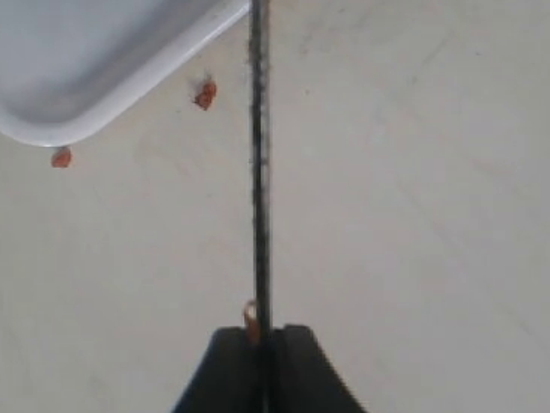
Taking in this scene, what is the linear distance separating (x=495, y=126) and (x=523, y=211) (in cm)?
2.2

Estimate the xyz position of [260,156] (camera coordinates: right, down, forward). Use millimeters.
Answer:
(-4, -14, 208)

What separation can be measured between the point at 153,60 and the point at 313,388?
137 mm

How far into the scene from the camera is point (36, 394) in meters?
0.23

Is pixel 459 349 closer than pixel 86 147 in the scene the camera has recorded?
Yes

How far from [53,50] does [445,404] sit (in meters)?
0.15

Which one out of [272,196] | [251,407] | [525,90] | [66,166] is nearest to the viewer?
[251,407]

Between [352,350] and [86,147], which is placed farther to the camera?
[86,147]

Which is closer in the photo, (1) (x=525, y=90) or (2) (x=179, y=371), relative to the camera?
(1) (x=525, y=90)

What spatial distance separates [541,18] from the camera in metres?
0.18

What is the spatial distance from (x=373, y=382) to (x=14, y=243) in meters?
0.12

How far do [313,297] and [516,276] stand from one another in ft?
0.17

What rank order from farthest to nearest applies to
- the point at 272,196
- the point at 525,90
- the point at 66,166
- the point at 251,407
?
the point at 66,166 > the point at 272,196 > the point at 525,90 > the point at 251,407

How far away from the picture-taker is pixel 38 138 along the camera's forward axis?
0.726 ft

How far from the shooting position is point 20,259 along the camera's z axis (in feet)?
0.77

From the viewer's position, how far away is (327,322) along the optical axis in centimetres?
20.4

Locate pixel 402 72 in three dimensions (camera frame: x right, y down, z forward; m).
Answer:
(0.034, -0.035, 0.195)

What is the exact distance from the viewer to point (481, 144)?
0.19 meters

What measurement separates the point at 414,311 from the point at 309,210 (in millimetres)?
39

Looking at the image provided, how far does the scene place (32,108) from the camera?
226 mm

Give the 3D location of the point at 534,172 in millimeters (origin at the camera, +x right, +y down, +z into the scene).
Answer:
(64, -8, 186)

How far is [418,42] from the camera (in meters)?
0.19

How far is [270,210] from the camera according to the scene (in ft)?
0.68
